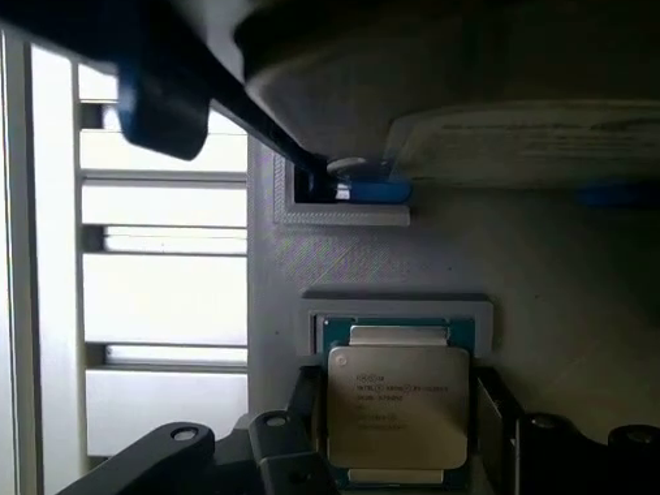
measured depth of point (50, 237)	6.7 in
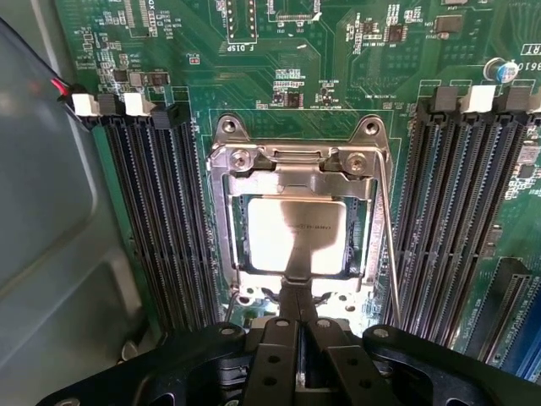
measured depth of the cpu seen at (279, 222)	5.8 in
